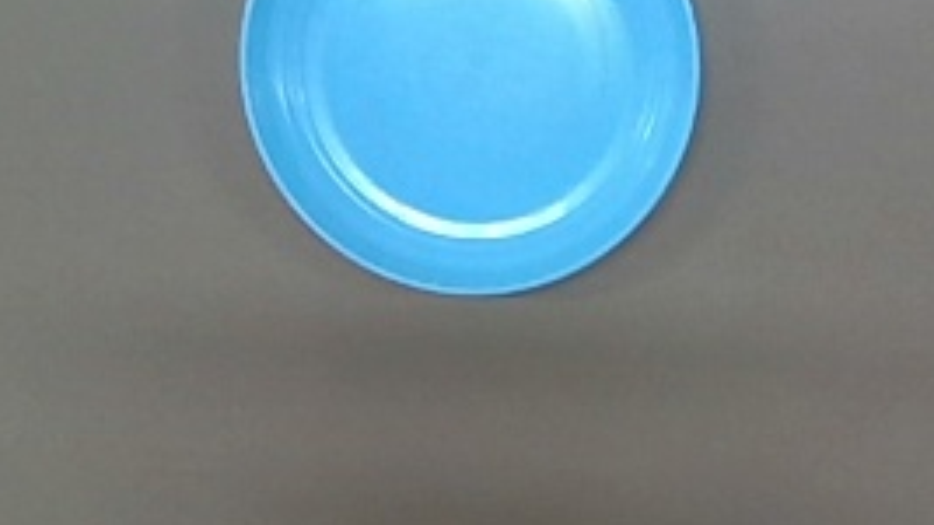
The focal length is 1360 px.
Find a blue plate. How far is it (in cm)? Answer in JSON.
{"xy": [473, 47], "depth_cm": 59.8}
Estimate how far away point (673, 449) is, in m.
0.64
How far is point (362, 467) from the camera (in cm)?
64.4
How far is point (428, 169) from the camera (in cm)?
60.7
